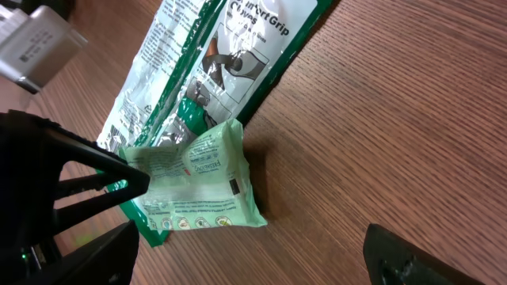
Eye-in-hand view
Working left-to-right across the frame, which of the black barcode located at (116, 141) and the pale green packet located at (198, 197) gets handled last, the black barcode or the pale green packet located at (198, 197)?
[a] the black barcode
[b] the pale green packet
b
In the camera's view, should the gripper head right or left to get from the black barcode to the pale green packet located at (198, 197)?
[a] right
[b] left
a
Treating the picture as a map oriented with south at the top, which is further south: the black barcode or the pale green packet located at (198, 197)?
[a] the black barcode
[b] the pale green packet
a
